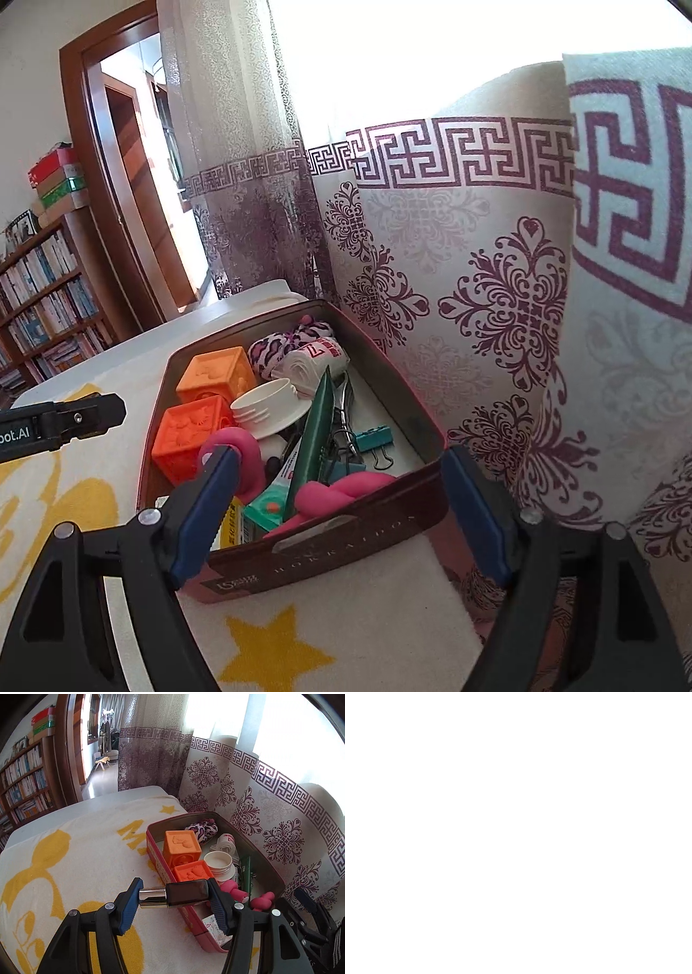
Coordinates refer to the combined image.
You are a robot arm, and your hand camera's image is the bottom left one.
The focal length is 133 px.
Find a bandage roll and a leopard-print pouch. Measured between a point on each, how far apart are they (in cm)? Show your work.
Bandage roll: pixel (225, 842), depth ~ 23.5 cm
Leopard-print pouch: pixel (204, 830), depth ~ 27.7 cm
Gap in the image plane ~ 4.3 cm
Depth gap = 27.7 - 23.5 = 4.2 cm
Straight-line distance = sqrt(gap in the image plane**2 + depth gap**2) = sqrt(4.3**2 + 4.2**2) = 6.0 cm
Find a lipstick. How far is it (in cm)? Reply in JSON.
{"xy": [185, 893], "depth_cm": 9.7}
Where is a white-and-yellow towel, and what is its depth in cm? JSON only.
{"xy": [86, 849], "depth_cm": 25.6}
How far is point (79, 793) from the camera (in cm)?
124.1
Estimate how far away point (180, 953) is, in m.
0.147
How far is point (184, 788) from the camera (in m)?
0.538
